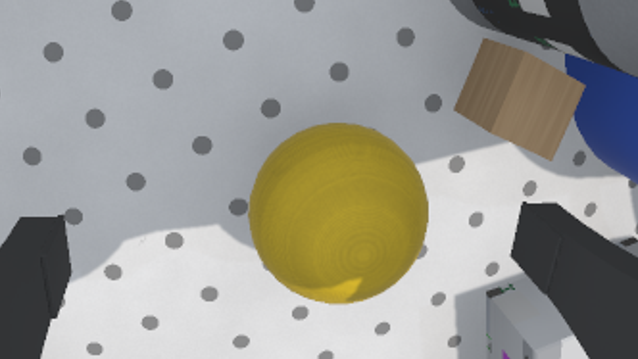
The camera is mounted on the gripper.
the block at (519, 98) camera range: 14.1cm
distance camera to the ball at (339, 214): 12.0cm
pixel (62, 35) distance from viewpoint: 13.2cm
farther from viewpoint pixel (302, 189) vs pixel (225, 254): pixel (225, 254)
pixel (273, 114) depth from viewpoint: 15.2cm
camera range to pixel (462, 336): 19.3cm
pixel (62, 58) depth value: 13.4cm
